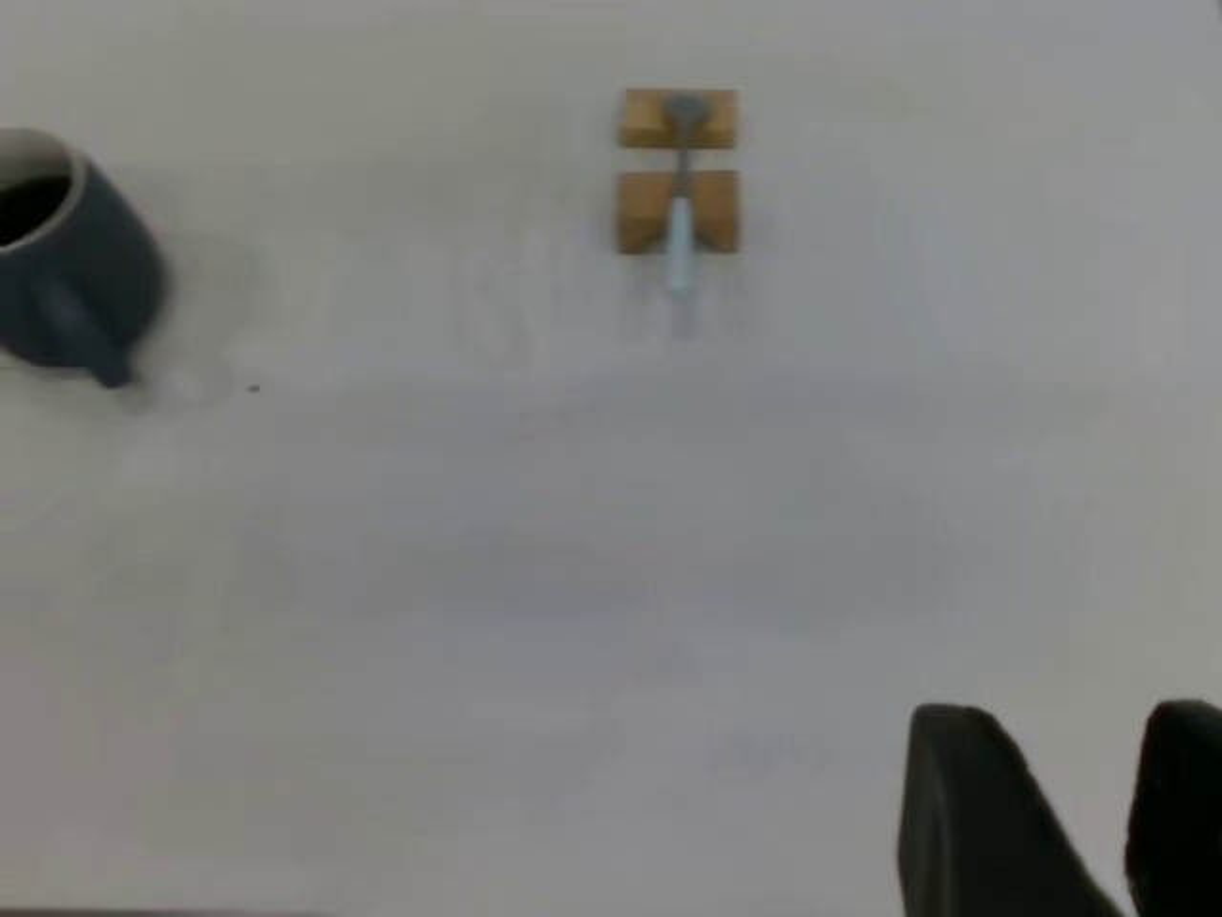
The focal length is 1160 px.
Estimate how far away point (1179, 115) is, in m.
0.612
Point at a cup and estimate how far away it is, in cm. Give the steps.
Location: (67, 266)
Endpoints: (84, 155), (84, 371)
Span in pixels = 371 − 155 = 216 px
Physical span ≈ 9.4 cm
Distance = focal length × physical span ÷ span in pixels = 1160 × 9.4 ÷ 216 = 50.5 cm
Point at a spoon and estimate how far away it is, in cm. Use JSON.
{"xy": [676, 216], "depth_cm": 56.2}
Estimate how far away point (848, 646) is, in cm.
48.2
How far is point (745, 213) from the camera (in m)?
0.597
